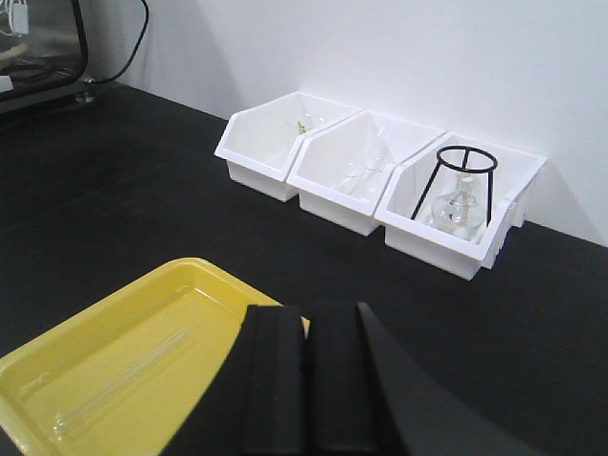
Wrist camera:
(1) What's the length of the vector from the surface at (279,331) to the surface at (453,113) in meters? Round it. Tell me briefly.
Solution: Best guess: 0.75m.
(2) What's the length of the vector from the surface at (204,290) to the surface at (563,159) in meters? Round it. Tell me briefly.
Solution: Best guess: 0.56m.
(3) What's the length of the vector from the surface at (258,89) to the surface at (428,193) in meters? Round it. Tell me briefly.
Solution: Best guess: 0.50m.
(4) Which of the surface at (563,159) and the surface at (258,89) is at the greater distance from the camera? Tell me briefly.
Solution: The more distant is the surface at (258,89).
